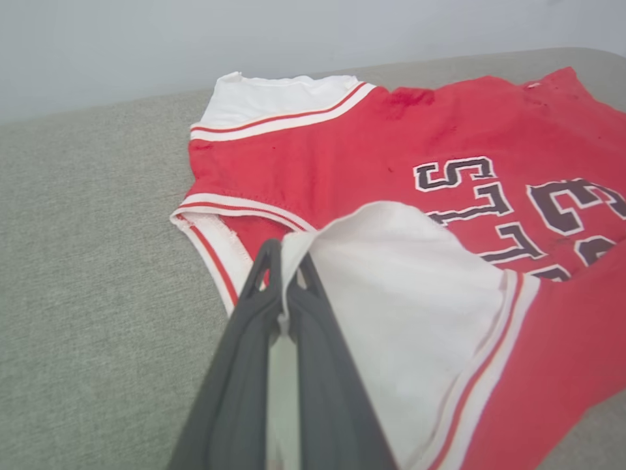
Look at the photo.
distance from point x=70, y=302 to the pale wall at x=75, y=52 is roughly 36.5 cm
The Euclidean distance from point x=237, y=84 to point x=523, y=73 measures 33.3 cm.
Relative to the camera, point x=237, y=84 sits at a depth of 31.2 cm.
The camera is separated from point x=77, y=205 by 19.7 cm.
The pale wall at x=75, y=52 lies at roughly 35.6 cm from the camera.
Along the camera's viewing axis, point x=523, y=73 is 37.3 cm out.
